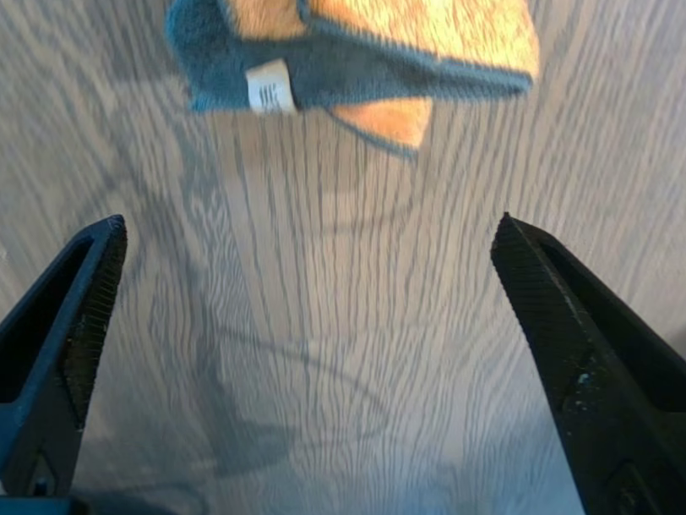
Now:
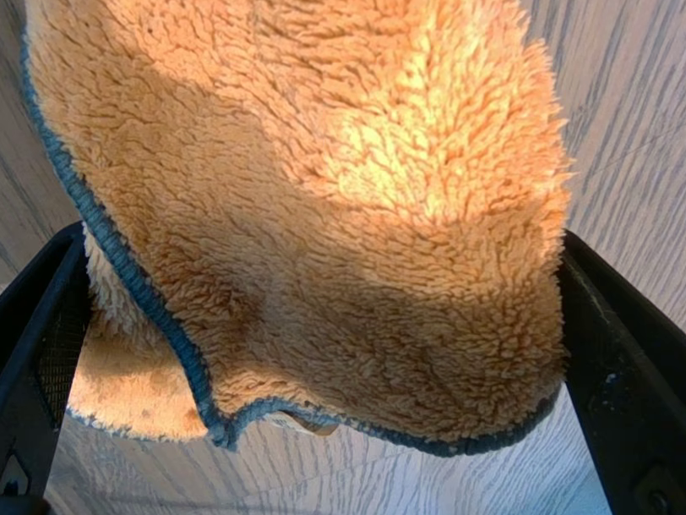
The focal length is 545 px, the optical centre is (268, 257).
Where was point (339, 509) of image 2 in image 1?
[375, 380]
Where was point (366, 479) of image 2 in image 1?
[400, 346]
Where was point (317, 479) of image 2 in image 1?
[364, 334]
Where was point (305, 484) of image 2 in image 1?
[355, 337]
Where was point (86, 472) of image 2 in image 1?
[213, 278]
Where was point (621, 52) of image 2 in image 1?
out of view
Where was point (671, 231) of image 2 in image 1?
[629, 139]
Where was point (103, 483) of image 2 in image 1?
[220, 293]
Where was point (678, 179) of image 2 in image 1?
[630, 95]
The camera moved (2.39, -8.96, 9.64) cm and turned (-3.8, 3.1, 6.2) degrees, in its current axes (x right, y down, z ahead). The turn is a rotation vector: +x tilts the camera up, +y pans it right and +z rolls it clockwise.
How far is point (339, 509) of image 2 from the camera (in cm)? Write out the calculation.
In image 1: (375, 380)
Lens distortion: small
Corrected for the turn = (375, 380) rotated by (3.8, -3.1, -6.2) degrees = (354, 331)
Shift in y = 331 - 509 = -178 px
Pixels from centre = 331 - 257 = 74 px
Depth = (focal length × move down - pixels from centre × move ahead) / shift = (545 × (-8.96) - 74 × 9.64) / (-178) = (-4883.2 - 713.36) / (-178) = -5596.56 / (-178) = 31.4 cm
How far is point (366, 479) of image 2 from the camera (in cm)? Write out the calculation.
In image 1: (400, 346)
Lens distortion: small
Corrected for the turn = (400, 346) rotated by (3.8, -3.1, -6.2) degrees = (375, 296)
Shift in y = 296 - 479 = -183 px
Pixels from centre = 296 - 257 = 39 px
Depth = (focal length × move down - pixels from centre × move ahead) / shift = (545 × (-8.96) - 39 × 9.64) / (-183) = (-4883.2 - 375.96) / (-183) = -5259.16 / (-183) = 28.7 cm
